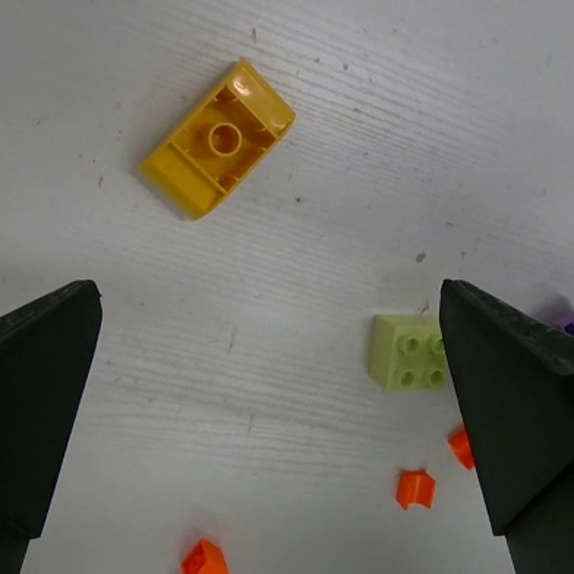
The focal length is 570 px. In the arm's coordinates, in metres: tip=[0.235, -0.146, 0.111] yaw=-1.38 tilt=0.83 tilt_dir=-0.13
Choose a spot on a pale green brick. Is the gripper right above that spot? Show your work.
Pale green brick: at (406, 358)
Where the gripper would land: (196, 244)
Gap right in the image: about 0.093 m
Gap up in the image: about -0.056 m
Image right, in the arm's axes = (cos(yaw), sin(yaw)) = (cos(-1.38), sin(-1.38)) = (0.190, -0.982)
Image up, in the arm's axes = (-sin(yaw), cos(yaw)) = (0.982, 0.190)
Move = gap right * image right + gap up * image up = 0.093 * (0.190, -0.982) + (-0.056) * (0.982, 0.190) = (-0.037, -0.102) m
New position = tip + move = (0.235, -0.146) + (-0.037, -0.102) = (0.198, -0.248) m
Length of the move = sqrt((-0.037)^2 + (-0.102)^2) = 0.109 m
Lined up (within 0.02 m)? 0.109 >= 0.02, so no
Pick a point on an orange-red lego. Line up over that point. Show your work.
Orange-red lego: at (416, 485)
Where the gripper would land: (196, 244)
Gap right in the image: about 0.111 m
Gap up in the image: about -0.132 m
Image right, in the arm's axes = (cos(yaw), sin(yaw)) = (cos(-1.38), sin(-1.38)) = (0.190, -0.982)
Image up, in the arm's axes = (-sin(yaw), cos(yaw)) = (0.982, 0.190)
Move = gap right * image right + gap up * image up = 0.111 * (0.190, -0.982) + (-0.132) * (0.982, 0.190) = (-0.109, -0.134) m
New position = tip + move = (0.235, -0.146) + (-0.109, -0.134) = (0.126, -0.280) m
Length of the move = sqrt((-0.109)^2 + (-0.134)^2) = 0.173 m
Lined up before the move (within 0.02 m)? 0.173 >= 0.02, so no
